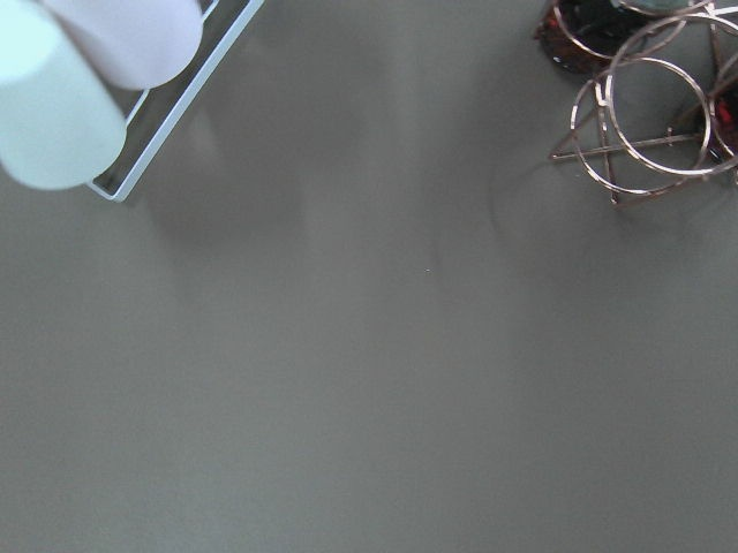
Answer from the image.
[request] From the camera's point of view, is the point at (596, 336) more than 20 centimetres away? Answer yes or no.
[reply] Yes
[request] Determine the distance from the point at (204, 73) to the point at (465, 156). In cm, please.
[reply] Roughly 20.2 centimetres
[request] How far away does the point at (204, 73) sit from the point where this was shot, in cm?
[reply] Roughly 39.8 centimetres
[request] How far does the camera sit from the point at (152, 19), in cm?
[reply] Roughly 28.2 centimetres
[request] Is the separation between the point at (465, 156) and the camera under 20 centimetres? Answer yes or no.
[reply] No
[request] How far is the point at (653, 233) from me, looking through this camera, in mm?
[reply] Roughly 380 millimetres
